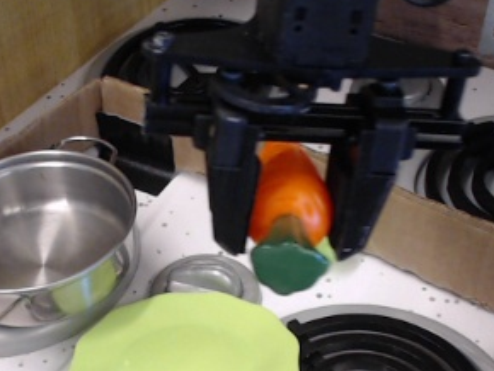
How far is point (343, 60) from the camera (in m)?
0.30
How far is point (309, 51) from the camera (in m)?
0.30
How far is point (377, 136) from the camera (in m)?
0.32
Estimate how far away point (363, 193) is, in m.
0.33
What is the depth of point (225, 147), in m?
0.31
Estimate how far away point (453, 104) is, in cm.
32.4
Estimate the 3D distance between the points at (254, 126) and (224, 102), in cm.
1.2
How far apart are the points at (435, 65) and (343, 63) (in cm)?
3.0
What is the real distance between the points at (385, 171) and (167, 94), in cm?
7.1
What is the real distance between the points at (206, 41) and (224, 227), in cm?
5.8
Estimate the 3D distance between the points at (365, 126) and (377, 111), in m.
0.007
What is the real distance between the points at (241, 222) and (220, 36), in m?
0.06
